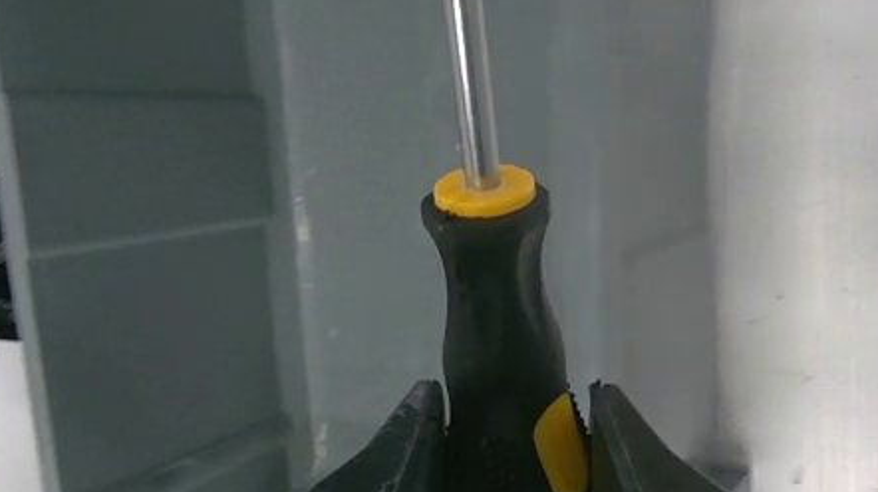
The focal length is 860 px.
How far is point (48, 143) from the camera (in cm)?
38.2
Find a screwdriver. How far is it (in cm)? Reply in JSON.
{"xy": [515, 441], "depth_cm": 13.0}
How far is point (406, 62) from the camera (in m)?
0.457
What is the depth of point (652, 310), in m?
0.312
